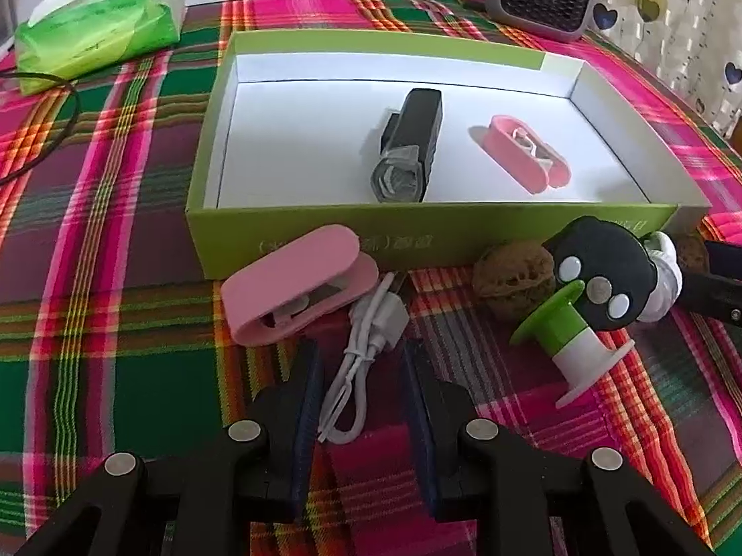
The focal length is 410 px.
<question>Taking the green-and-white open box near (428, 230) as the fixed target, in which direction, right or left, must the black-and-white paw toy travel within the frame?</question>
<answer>Left.</answer>
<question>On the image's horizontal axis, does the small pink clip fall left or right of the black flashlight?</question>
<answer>Right.</answer>
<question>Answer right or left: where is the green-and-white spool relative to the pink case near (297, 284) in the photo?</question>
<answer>Right.</answer>
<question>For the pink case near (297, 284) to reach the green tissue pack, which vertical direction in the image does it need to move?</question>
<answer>Up.</answer>
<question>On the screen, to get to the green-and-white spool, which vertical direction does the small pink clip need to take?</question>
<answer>Down.</answer>
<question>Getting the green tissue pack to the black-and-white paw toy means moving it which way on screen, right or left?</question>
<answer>Right.</answer>
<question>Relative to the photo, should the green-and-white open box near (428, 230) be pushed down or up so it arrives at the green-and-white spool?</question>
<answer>Down.</answer>
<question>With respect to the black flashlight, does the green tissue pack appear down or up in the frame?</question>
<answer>Up.</answer>
